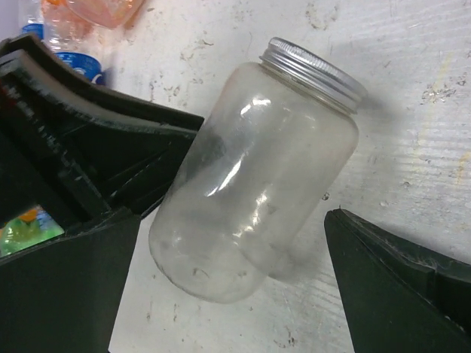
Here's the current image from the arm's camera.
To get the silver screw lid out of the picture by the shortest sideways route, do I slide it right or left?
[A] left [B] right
[B]
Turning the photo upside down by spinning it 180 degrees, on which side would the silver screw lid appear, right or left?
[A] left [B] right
[A]
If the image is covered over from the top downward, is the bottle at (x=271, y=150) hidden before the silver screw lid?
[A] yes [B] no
[B]
